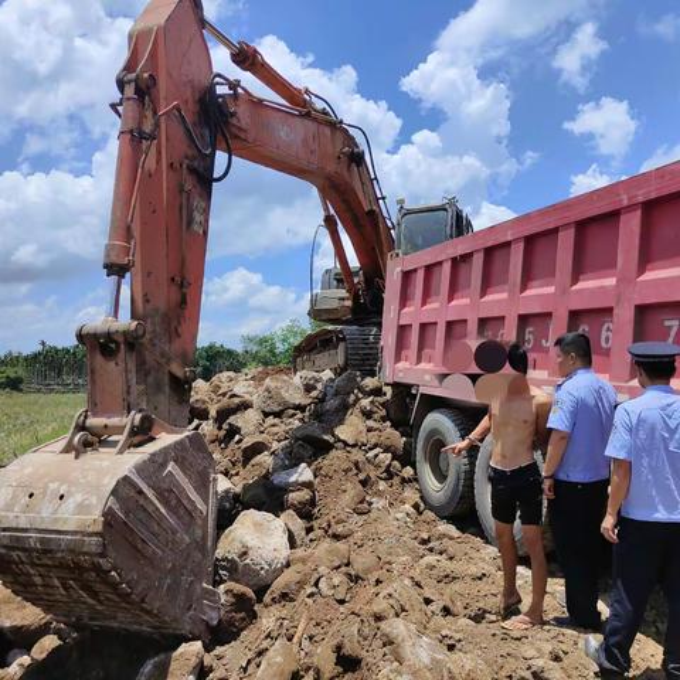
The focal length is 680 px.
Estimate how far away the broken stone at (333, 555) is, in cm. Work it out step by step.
Edges: (312, 555), (349, 555)
Real size ~ 23.2 cm
Size in pixels = 349 - 312 = 37 px
Depth = focal length * real size / size in pixels = 680 * 23.2 / 37 = 426.4 cm
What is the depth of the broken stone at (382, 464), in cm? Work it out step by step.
Edges: (381, 452), (381, 474)
Real size ~ 20.5 cm
Size in pixels = 474 - 452 = 22 px
Depth = focal length * real size / size in pixels = 680 * 20.5 / 22 = 633.6 cm
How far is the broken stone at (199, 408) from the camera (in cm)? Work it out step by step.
Edges: (199, 397), (199, 420)
Real size ~ 27.1 cm
Size in pixels = 420 - 397 = 23 px
Depth = focal length * real size / size in pixels = 680 * 27.1 / 23 = 801.2 cm
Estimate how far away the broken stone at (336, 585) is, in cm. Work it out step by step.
Edges: (317, 585), (351, 585)
Real size ~ 19.1 cm
Size in pixels = 351 - 317 = 34 px
Depth = focal length * real size / size in pixels = 680 * 19.1 / 34 = 382.0 cm
